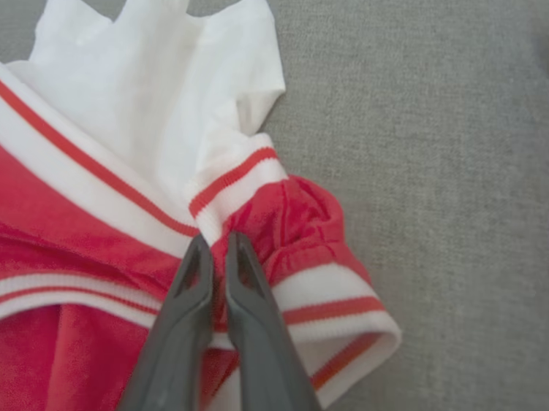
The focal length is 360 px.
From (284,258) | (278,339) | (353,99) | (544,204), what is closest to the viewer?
(278,339)

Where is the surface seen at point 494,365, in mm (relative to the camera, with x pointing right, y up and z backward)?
(53, -39, -93)

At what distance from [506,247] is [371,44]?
0.089 m

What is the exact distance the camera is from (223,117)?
0.117m

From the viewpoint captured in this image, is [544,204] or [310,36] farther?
[310,36]

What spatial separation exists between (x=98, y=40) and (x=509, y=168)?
145mm

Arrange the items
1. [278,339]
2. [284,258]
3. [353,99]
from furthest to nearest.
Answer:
[353,99] → [284,258] → [278,339]

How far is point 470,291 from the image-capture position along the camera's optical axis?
10.0 centimetres

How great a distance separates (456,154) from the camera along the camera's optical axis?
12.0 centimetres

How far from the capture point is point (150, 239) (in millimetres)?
97

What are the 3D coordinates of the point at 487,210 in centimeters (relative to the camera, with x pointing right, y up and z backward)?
(6.1, -0.1, -11.1)

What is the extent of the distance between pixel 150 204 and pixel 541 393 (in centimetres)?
10.9

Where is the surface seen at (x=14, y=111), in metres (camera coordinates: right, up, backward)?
(-0.080, 0.029, -0.101)

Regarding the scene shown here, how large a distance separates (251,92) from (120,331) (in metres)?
0.088

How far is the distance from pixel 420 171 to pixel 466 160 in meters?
0.015

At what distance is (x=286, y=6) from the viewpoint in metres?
0.163

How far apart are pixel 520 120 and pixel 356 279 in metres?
0.086

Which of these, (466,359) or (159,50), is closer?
(466,359)

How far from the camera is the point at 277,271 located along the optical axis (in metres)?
0.089

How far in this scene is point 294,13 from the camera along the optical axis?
0.160 metres

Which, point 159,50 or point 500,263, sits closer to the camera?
point 500,263

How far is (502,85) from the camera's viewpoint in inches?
5.29

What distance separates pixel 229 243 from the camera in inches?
3.52
